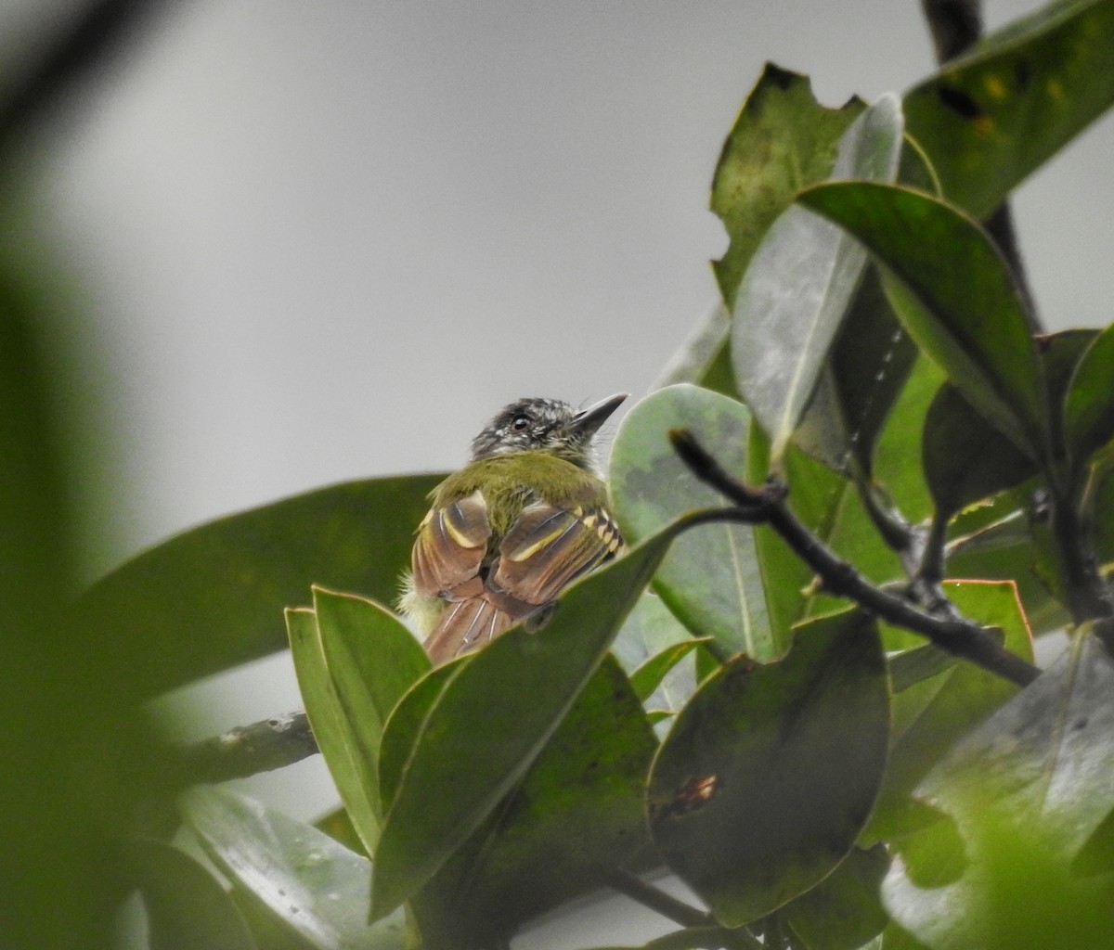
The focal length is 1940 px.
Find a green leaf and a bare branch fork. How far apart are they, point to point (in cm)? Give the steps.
Green leaf: at (499, 723), depth ≈ 48.5 cm
Bare branch fork: at (840, 570), depth ≈ 49.3 cm
Gap across the image ≈ 9.4 cm
Depth gap = 49.3 - 48.5 = 0.8 cm
Straight-line distance = √(gap across the image² + depth gap²) = √(9.4² + 0.8²) = 9.4 cm
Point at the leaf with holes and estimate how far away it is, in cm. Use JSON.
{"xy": [770, 161], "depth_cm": 58.6}
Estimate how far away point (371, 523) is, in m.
0.735
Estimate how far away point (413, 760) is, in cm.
48.0
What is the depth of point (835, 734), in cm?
51.7
